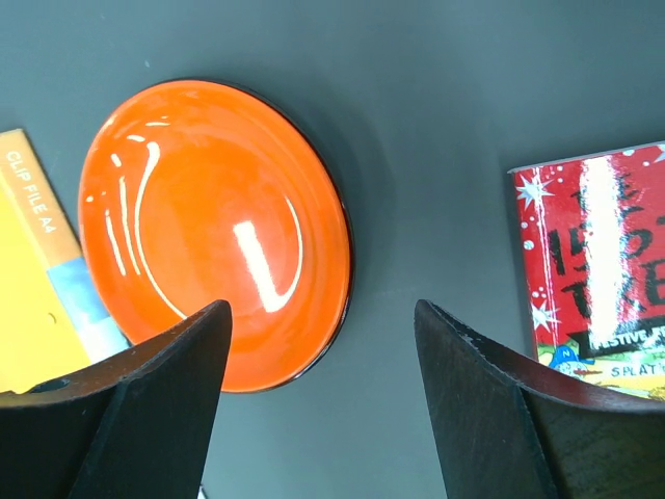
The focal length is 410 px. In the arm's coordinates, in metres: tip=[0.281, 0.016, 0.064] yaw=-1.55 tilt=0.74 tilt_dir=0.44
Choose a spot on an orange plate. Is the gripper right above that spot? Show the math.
Orange plate: pixel (209, 202)
Going straight down, the gripper lands at: (344, 288)
Gap right in the image ≈ -0.074 m
Gap up in the image ≈ 0.034 m
Image right, in the arm's axes = (cos(yaw), sin(yaw)) = (cos(-1.55), sin(-1.55)) = (0.021, -1.000)
Image up, in the arm's axes = (-sin(yaw), cos(yaw)) = (1.000, 0.021)
Move = gap right × image right + gap up × image up = -0.074 × (0.021, -1.000) + 0.034 × (1.000, 0.021) = (0.032, 0.075) m
Target = tip + move = (0.281, 0.016) + (0.032, 0.075) = (0.313, 0.091) m
Distance to move = √(0.032² + 0.075²) = 0.082 m
Lined up (within 0.02 m)? 0.082 ≥ 0.02, so no
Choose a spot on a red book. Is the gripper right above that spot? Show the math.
Red book: pixel (592, 210)
Going straight down, the gripper lands at: (344, 288)
Gap right in the image ≈ 0.089 m
Gap up in the image ≈ 0.037 m
Image right, in the arm's axes = (cos(yaw), sin(yaw)) = (cos(-1.55), sin(-1.55)) = (0.021, -1.000)
Image up, in the arm's axes = (-sin(yaw), cos(yaw)) = (1.000, 0.021)
Move = gap right × image right + gap up × image up = 0.089 × (0.021, -1.000) + 0.037 × (1.000, 0.021) = (0.039, -0.088) m
Target = tip + move = (0.281, 0.016) + (0.039, -0.088) = (0.320, -0.072) m
Distance to move = √(0.039² + (-0.088)²) = 0.096 m
Lined up (within 0.02 m)? 0.096 ≥ 0.02, so no
